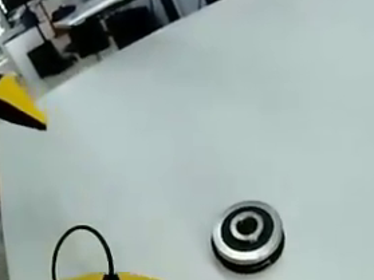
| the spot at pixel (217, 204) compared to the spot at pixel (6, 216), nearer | spot at pixel (217, 204) |
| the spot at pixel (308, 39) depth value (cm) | 34.8 |
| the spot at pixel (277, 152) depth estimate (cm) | 21.7 |
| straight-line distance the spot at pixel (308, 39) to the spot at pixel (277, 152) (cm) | 21.7 |
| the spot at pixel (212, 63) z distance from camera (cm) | 37.3 |
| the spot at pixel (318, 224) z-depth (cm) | 16.0 |
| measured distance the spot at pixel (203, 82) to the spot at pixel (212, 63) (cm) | 5.0 |
